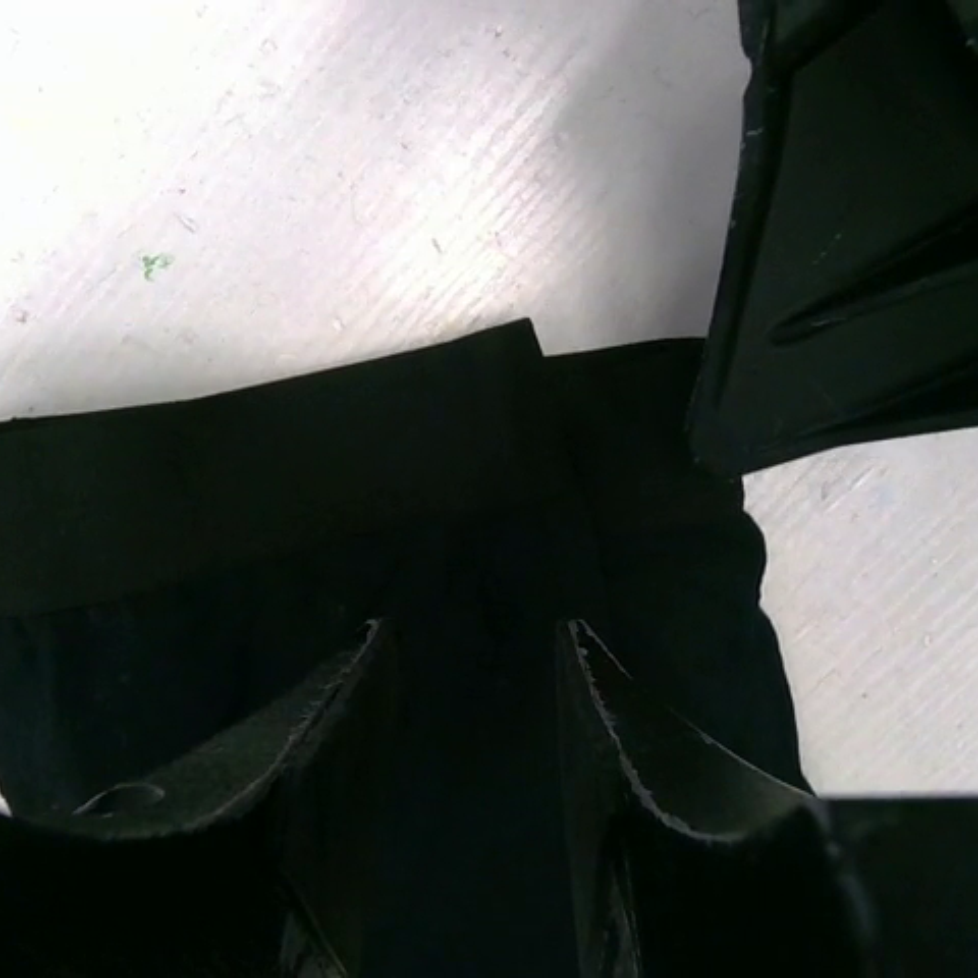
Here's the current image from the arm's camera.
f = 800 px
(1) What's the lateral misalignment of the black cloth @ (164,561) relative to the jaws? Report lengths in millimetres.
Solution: Close to 69 millimetres to the left.
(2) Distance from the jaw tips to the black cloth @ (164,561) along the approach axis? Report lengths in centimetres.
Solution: 2.4 centimetres along the approach axis.
